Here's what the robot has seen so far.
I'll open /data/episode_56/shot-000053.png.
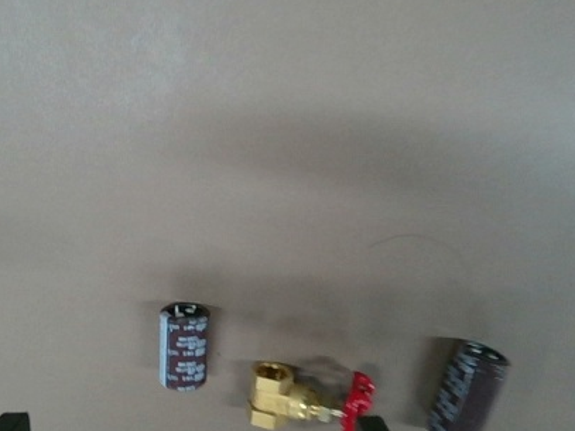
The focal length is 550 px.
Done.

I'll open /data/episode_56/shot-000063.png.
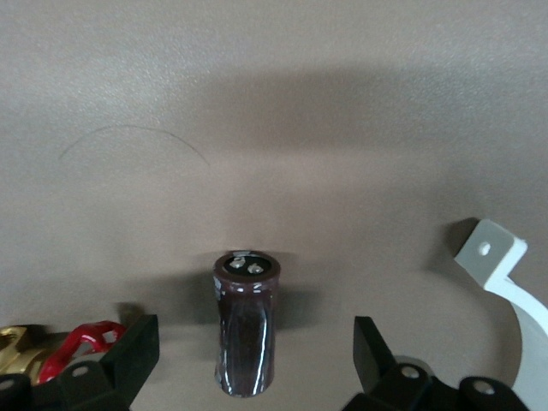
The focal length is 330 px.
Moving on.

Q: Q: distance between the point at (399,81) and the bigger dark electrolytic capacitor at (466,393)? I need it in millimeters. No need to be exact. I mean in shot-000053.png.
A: ~188 millimetres
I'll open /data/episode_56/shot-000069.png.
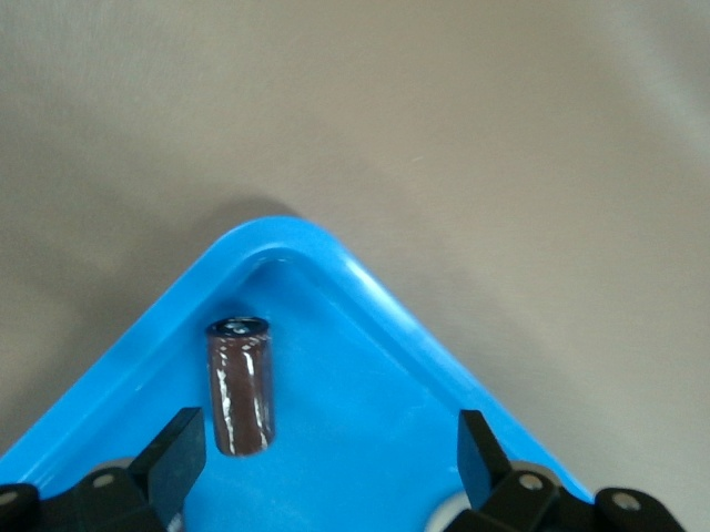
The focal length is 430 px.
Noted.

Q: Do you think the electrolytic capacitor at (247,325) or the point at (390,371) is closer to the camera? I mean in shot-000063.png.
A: That's the point at (390,371).
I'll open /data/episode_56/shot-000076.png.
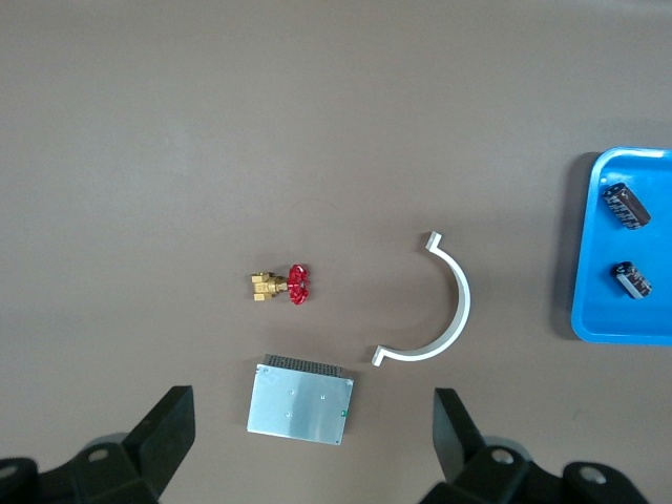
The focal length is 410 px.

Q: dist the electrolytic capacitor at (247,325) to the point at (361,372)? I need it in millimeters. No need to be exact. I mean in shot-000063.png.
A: Estimated: 51 millimetres.
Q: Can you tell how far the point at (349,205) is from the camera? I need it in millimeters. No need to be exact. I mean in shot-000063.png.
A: About 155 millimetres from the camera.
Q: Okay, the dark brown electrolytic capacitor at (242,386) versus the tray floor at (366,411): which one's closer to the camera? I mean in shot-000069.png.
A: Going with the dark brown electrolytic capacitor.
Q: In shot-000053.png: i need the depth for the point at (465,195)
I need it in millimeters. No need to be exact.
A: Approximately 337 millimetres.
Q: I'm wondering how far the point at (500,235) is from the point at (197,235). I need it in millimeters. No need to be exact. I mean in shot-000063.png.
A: Looks like 135 millimetres.
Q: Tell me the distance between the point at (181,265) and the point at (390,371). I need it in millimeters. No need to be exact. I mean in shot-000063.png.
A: 103 millimetres
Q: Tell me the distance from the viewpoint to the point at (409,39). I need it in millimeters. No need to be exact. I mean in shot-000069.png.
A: The depth is 212 millimetres.
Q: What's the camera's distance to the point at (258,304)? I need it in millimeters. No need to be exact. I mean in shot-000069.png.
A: 221 millimetres from the camera.
